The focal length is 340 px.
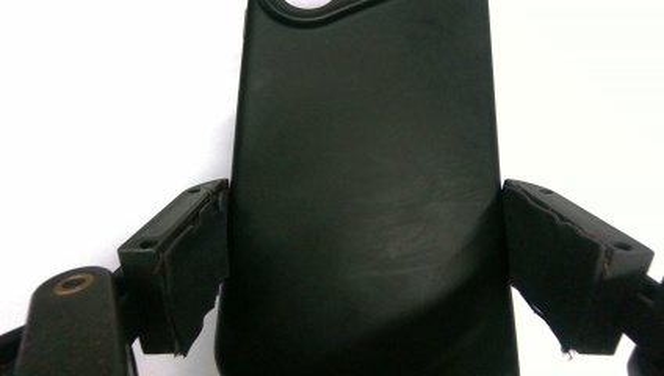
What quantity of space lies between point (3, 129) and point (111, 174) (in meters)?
0.063

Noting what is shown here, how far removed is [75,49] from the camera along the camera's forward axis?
0.590ft

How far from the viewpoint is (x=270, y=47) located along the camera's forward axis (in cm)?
11.5

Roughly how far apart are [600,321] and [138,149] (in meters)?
0.177

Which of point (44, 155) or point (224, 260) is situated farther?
point (44, 155)

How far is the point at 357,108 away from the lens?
102 millimetres

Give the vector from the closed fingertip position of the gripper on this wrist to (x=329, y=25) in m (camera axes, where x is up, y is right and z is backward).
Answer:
(0.062, -0.010, 0.000)

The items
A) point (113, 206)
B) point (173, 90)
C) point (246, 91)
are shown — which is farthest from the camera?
point (173, 90)

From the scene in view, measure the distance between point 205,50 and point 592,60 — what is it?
0.201m

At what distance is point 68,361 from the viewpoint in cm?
4.6

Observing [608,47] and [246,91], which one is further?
[608,47]

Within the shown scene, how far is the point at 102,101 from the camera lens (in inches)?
6.62

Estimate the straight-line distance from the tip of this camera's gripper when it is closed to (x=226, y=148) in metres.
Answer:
0.079

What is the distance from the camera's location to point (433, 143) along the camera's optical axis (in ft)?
0.321

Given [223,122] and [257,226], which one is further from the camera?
[223,122]

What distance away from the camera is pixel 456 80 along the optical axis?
0.340 feet

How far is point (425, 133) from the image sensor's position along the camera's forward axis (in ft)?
0.323

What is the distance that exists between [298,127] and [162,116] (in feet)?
0.321

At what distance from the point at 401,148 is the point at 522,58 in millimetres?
124

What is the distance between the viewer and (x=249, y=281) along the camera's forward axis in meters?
0.093

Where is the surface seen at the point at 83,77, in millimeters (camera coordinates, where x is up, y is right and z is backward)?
(57, -128, -173)

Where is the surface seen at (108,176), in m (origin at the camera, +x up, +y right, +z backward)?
(0.006, -0.102, -0.154)

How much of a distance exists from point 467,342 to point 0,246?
18.4 centimetres

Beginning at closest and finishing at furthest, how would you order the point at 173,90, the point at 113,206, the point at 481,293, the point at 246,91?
the point at 481,293 < the point at 246,91 < the point at 113,206 < the point at 173,90

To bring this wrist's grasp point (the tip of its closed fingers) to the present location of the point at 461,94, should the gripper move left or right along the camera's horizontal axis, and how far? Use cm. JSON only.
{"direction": "right", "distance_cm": 2.9}

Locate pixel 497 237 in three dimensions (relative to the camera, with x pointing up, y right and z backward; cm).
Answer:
(-1.3, 4.5, -9.3)

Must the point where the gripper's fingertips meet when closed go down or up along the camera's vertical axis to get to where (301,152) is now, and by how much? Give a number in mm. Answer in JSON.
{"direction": "up", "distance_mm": 18}
